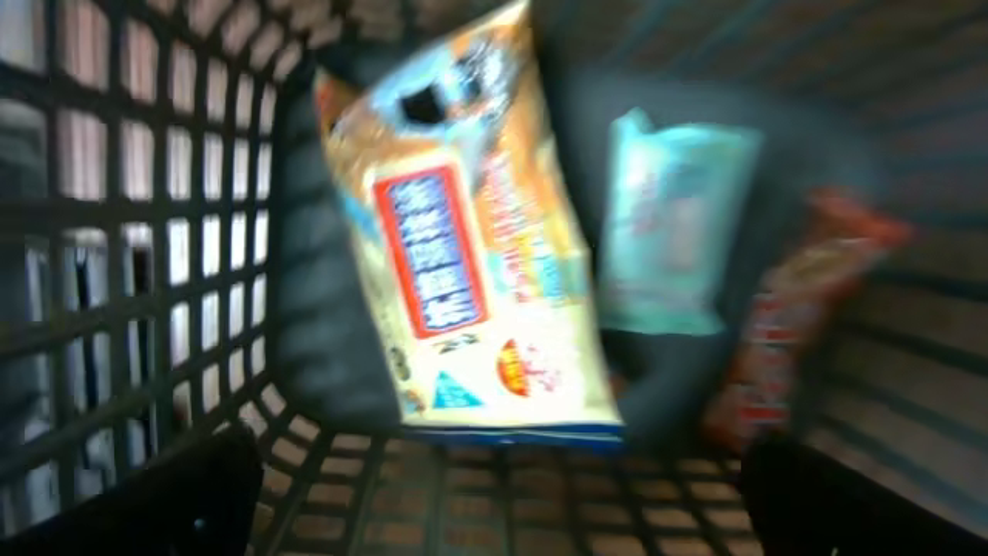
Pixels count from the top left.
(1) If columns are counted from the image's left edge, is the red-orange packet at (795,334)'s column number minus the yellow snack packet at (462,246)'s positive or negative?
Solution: Positive.
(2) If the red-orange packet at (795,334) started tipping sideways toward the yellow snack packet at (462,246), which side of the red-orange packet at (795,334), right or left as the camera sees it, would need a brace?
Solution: Left.
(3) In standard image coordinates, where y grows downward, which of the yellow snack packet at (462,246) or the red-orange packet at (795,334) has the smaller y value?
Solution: The yellow snack packet.
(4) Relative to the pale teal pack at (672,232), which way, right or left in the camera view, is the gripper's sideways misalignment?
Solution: Left.
